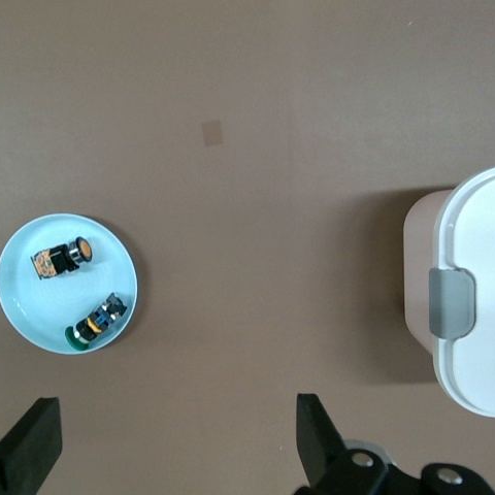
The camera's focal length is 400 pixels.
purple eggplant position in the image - Purple eggplant not found.
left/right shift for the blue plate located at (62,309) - Left: 7 inches.
